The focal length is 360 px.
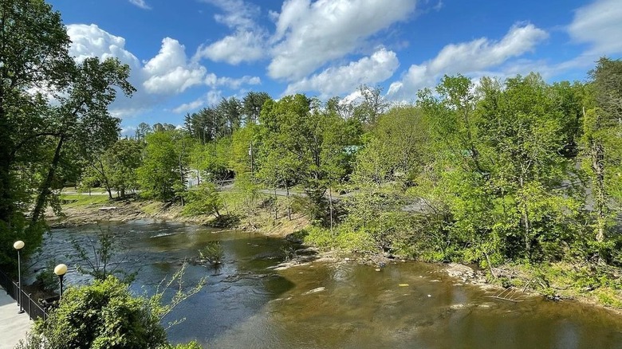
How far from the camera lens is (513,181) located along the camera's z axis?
18.2 meters

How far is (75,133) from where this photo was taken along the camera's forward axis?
19.2 meters

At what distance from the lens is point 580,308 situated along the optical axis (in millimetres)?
14727

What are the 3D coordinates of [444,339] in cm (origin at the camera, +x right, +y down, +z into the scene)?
(482, 598, 1292)

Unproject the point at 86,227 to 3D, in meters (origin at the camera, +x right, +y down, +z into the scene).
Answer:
(-27.47, 6.49, 43.78)

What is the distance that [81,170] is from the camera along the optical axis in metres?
22.0

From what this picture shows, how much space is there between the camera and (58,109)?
19.1m

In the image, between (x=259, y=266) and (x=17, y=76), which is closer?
(x=17, y=76)

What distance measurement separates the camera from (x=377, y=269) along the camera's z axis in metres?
21.7

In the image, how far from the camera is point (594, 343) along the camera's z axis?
12125mm

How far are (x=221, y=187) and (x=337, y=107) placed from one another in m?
22.4

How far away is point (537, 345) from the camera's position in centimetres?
1226

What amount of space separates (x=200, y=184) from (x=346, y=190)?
64.0 feet

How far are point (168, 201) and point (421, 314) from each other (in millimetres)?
43934

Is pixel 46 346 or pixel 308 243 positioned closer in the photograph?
pixel 46 346

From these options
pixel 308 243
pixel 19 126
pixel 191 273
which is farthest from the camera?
pixel 308 243

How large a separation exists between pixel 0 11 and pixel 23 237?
10.9 meters

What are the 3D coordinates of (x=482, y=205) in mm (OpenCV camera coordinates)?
(9128, 1638, 19094)

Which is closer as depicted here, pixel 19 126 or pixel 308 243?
pixel 19 126

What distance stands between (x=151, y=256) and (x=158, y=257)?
98 cm

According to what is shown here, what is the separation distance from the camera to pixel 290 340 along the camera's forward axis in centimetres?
1340

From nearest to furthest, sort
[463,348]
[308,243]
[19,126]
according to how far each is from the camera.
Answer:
[463,348] < [19,126] < [308,243]

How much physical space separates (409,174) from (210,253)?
54.4 feet
